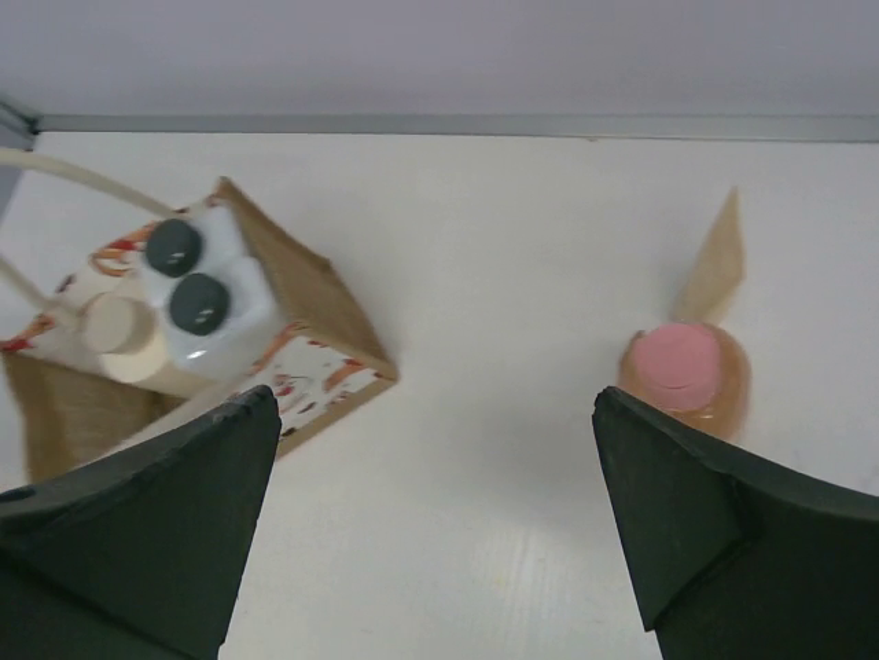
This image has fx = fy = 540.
Q1. Which of the pink cap and the pale looped handle @ (x=19, y=158) is closer to the fingertips of the robot arm?
A1. the pink cap

